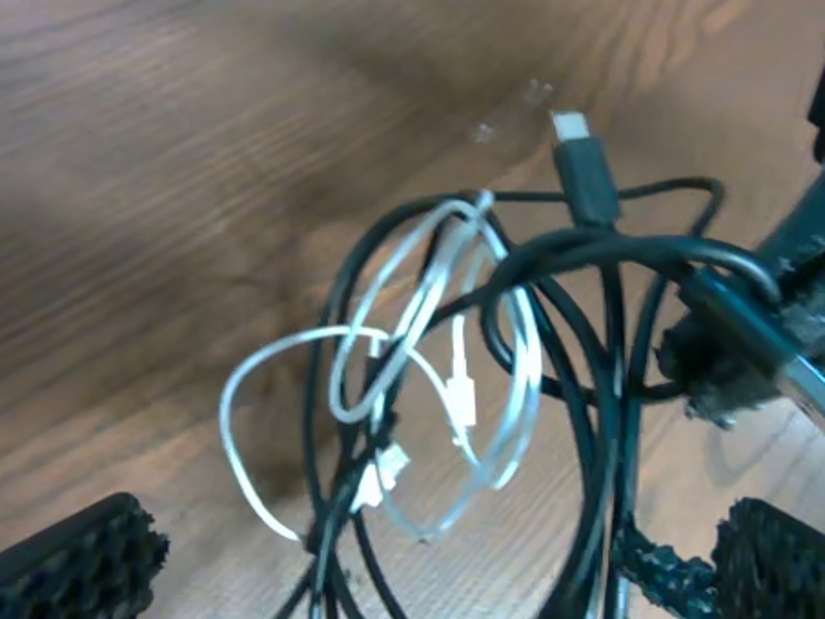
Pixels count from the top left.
### From the camera's view, which side of the USB-C plug at [585, 164] faces away from the USB-A plug at [802, 383], right or left, so a sideways reach there won't hit the USB-A plug at [802, 383]?
left

### To reach the USB-A plug at [802, 383] starting at the USB-C plug at [585, 164], which would be the wrong way to move in the image, left or right?
left

